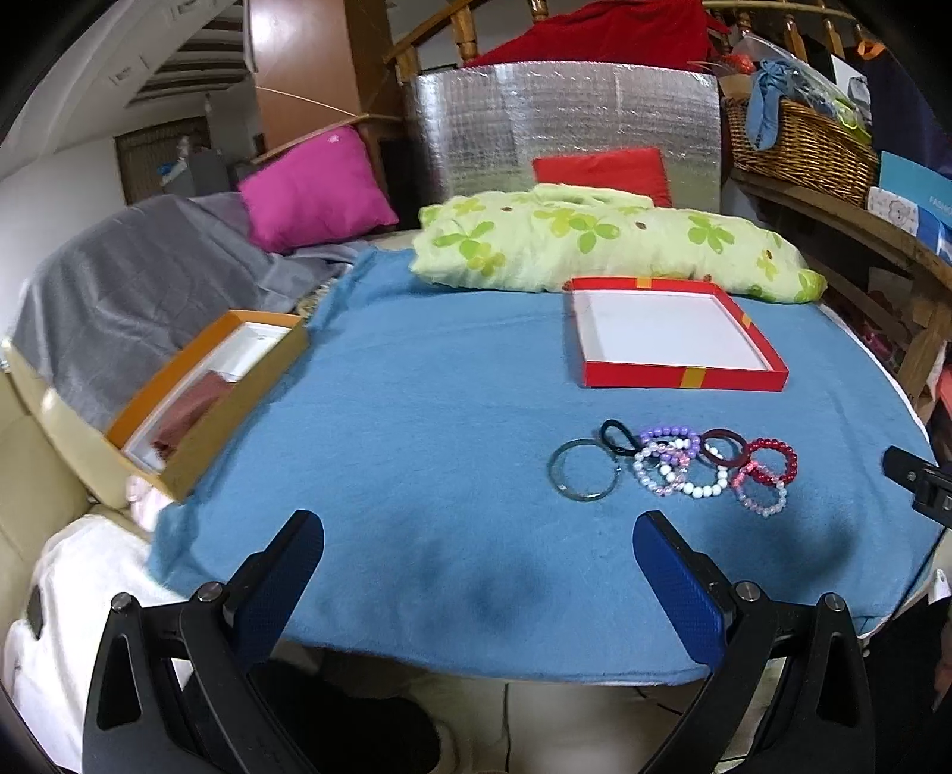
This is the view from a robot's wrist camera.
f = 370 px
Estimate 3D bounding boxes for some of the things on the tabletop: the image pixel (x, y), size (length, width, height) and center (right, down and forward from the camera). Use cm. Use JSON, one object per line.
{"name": "beaded bracelet", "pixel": [675, 478], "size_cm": [4.8, 3.4, 2.9], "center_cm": [15.5, 6.8, 27.3]}

